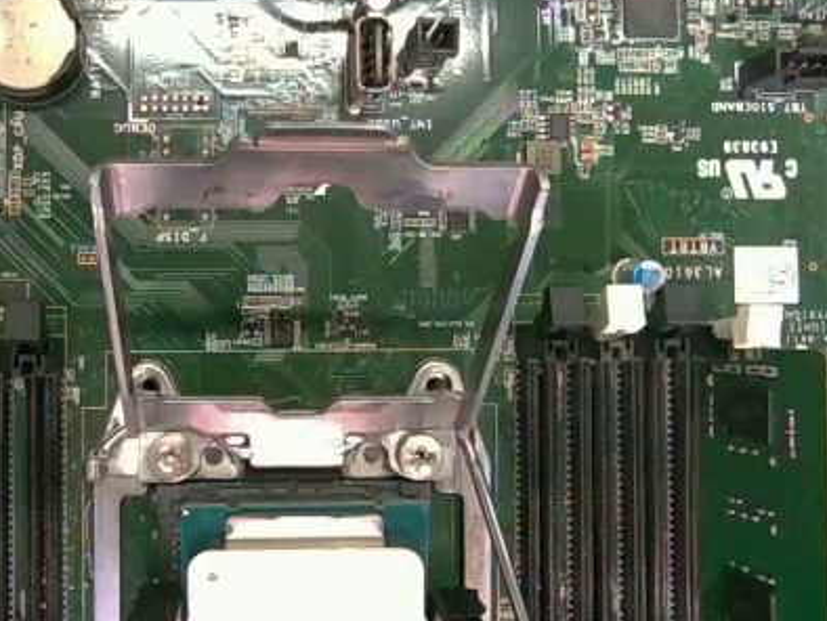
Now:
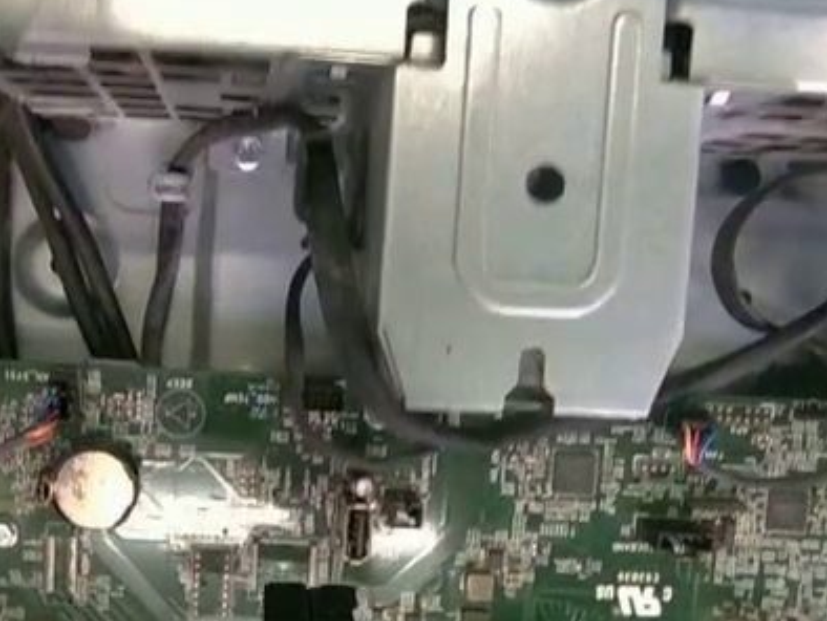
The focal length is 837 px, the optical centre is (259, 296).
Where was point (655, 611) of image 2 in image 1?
[779, 192]
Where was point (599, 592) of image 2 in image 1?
[701, 169]
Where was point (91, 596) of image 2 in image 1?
[26, 201]
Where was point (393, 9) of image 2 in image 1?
out of view
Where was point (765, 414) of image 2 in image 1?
out of view
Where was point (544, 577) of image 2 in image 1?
[627, 151]
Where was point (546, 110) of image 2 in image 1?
out of view
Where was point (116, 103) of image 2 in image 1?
out of view
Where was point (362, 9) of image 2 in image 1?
out of view
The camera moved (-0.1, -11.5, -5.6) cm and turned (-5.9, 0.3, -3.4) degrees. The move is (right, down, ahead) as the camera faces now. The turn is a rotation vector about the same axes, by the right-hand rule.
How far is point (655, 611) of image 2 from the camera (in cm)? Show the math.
Same point in image 1: (779, 192)
Lens distortion: small
Without the rotation = (779, 192) rotated by (5.9, -0.3, 3.4) degrees = (789, 135)
Parallax in y = 135 - 611 = -476 px
Pixels from centre = 135 - 296 = -161 px
Depth = (focal length · move down - pixels from centre · move ahead) / parallax = (837 · (-11.5) - (-161) · (-5.6)) / (-476) = (-9625.5 - 901.6) / (-476) = -10527.1 / (-476) = 22.1 cm
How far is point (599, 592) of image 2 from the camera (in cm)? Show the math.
Same point in image 1: (701, 169)
Lens distortion: small
Without the rotation = (701, 169) rotated by (5.9, -0.3, 3.4) degrees = (713, 107)
Parallax in y = 107 - 592 = -485 px
Pixels from centre = 107 - 296 = -189 px
Depth = (focal length · move down - pixels from centre · move ahead) / parallax = (837 · (-11.5) - (-189) · (-5.6)) / (-485) = (-9625.5 - 1058.4) / (-485) = -10683.9 / (-485) = 22.0 cm
